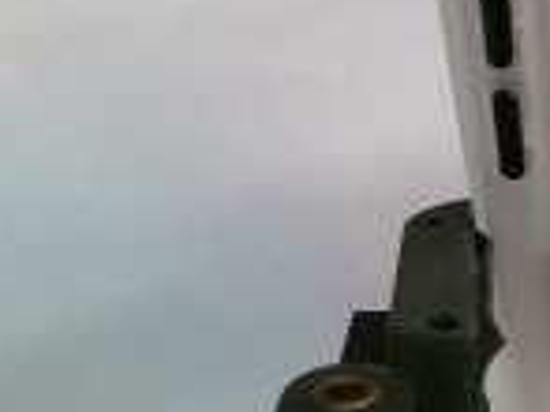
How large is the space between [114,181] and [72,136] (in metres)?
0.017

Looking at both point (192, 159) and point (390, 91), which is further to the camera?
point (390, 91)

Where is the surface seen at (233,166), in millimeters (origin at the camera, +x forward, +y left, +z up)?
(278, 12, 12)

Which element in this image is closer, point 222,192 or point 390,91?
point 222,192

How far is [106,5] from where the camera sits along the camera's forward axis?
0.962 feet

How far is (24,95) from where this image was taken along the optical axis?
25.7 cm

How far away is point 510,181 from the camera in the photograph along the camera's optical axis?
0.099m

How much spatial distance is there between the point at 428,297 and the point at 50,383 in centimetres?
14.5

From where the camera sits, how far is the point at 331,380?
0.077m

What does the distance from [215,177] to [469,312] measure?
7.57 inches

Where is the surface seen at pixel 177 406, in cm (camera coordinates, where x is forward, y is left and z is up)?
(22.1, 2.4, -5.3)

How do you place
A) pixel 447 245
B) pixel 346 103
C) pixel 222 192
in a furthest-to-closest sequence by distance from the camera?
1. pixel 346 103
2. pixel 222 192
3. pixel 447 245

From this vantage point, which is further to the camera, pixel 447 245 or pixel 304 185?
pixel 304 185

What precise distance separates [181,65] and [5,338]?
11.7 cm

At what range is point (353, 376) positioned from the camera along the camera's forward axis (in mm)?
77

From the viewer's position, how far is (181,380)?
0.226 metres

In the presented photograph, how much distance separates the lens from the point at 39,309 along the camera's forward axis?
0.222m

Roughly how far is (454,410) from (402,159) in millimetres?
246

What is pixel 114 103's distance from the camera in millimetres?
271

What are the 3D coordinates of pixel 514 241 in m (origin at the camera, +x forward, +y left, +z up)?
(0.105, -0.032, -0.005)

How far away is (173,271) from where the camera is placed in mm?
245

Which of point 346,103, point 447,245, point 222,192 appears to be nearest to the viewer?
point 447,245
